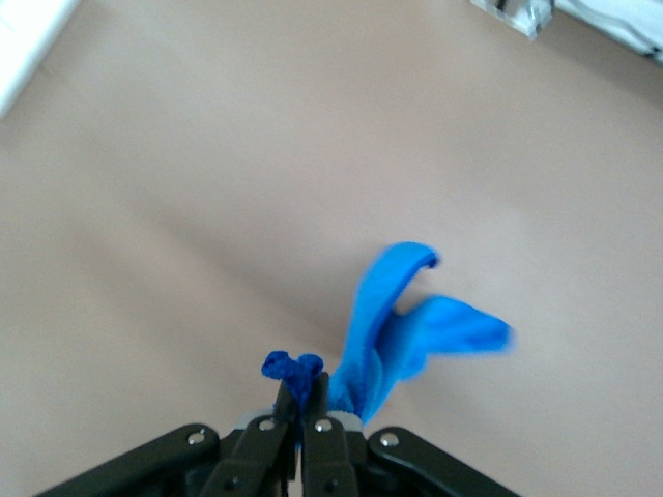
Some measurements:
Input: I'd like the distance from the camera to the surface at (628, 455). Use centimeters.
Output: About 38.4 centimeters
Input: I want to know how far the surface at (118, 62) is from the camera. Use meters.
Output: About 0.548 meters
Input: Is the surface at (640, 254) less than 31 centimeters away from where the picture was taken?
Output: No
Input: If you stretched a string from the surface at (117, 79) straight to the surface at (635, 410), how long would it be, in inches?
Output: About 28.6 inches
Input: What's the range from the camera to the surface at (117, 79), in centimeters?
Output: About 54.6 centimeters
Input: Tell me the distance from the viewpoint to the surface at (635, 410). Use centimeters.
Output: About 38.6 centimeters
